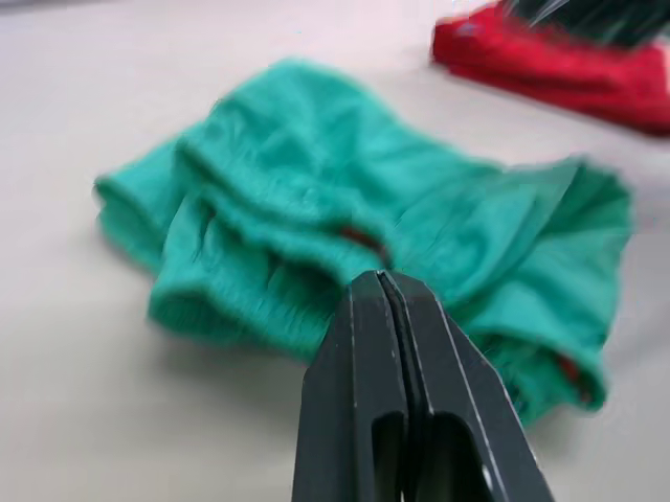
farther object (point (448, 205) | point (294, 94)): point (294, 94)
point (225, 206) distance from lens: 6.2 inches
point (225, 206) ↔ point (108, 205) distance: 2.6 inches
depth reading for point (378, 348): 2.6 inches
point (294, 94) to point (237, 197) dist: 3.5 inches
